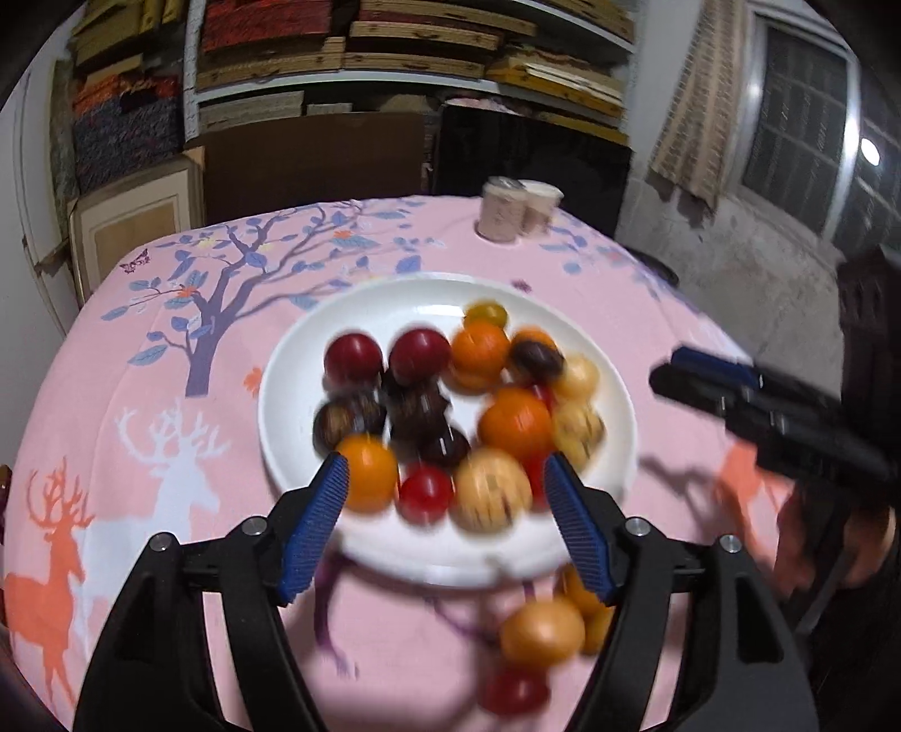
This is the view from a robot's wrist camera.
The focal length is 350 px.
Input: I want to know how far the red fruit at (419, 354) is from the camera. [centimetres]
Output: roughly 20 centimetres
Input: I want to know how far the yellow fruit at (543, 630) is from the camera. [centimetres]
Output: roughly 12 centimetres
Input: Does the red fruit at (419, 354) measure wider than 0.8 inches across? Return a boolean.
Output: true
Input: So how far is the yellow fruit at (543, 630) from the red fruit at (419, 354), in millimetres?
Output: roughly 162 millimetres
